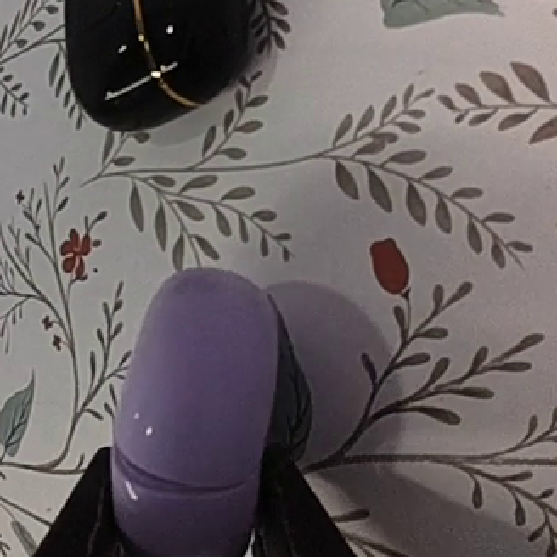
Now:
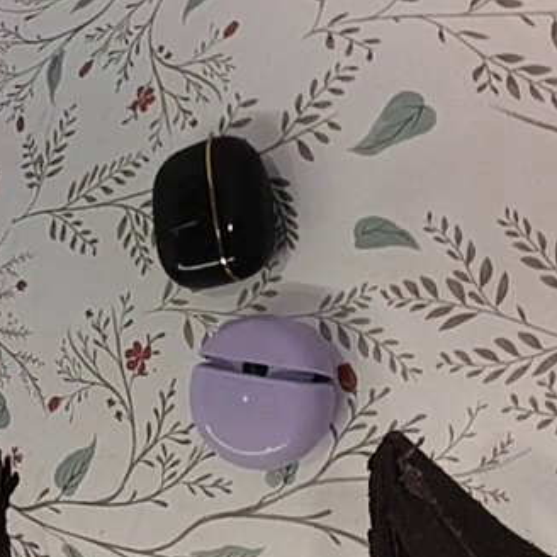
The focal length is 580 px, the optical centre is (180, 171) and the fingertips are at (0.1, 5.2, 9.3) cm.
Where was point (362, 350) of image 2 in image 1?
[415, 212]
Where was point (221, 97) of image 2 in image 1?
out of view
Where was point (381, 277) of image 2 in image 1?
[438, 73]
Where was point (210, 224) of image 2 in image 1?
[131, 16]
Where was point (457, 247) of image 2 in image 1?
out of view
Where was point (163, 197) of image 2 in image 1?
[73, 0]
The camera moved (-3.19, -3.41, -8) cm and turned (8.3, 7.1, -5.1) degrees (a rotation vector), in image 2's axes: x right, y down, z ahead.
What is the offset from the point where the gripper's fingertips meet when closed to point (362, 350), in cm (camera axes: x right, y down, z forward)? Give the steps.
In image 1: (415, 212)
Lens distortion: too large to triangulate
Depth ~ 17.4 cm
Right of the camera ~ 5.9 cm
Down from the camera ~ 5.8 cm
Offset = (right, down, depth) - fingertips = (5.9, 5.8, 17.4) - (0.1, 5.2, 9.3) = (5.8, 0.6, 8.1) cm
Is that point where the fingertips would close? no
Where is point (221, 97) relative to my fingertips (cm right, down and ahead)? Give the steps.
In image 1: out of view, so can't triangulate
Depth ~ 23.8 cm
Right of the camera = (x - centre x) * depth / focal length = (221 - 180) * 23.8 / 580 = 1.7 cm
Down from the camera = (y - centre y) * depth / focal length = (97 - 171) * 23.8 / 580 = -3.0 cm
Offset = (right, down, depth) - fingertips = (1.7, -3.0, 23.8) - (0.1, 5.2, 9.3) = (1.6, -8.2, 14.5) cm
Is that point where the fingertips would close? no
